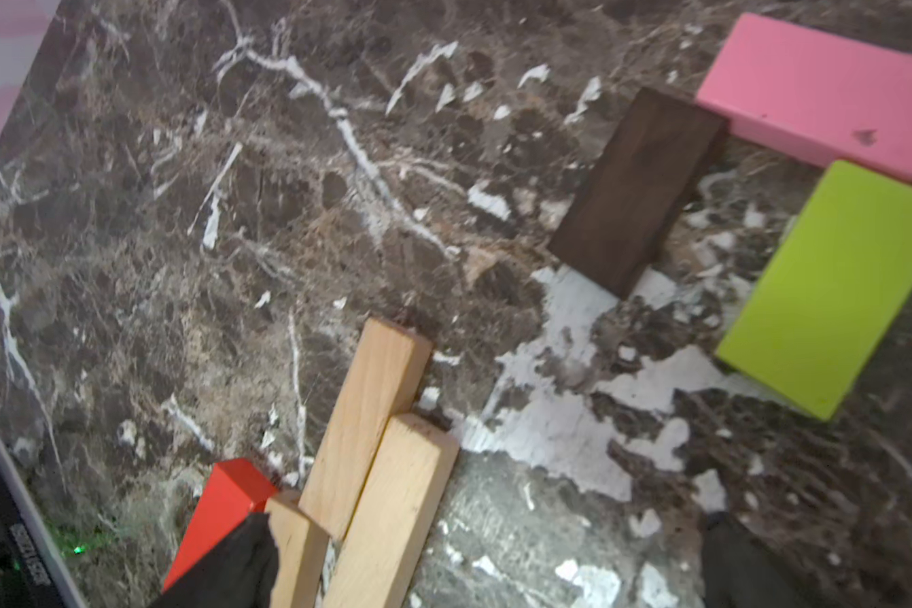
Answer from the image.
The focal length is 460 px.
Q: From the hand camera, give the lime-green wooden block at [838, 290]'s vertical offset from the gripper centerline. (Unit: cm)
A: 3 centimetres up.
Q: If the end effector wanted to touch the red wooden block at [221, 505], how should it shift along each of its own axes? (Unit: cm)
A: 11 centimetres to the left, 8 centimetres down, 7 centimetres forward.
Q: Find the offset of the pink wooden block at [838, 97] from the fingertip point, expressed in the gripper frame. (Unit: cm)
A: 10 centimetres to the right, 7 centimetres up, 7 centimetres forward.
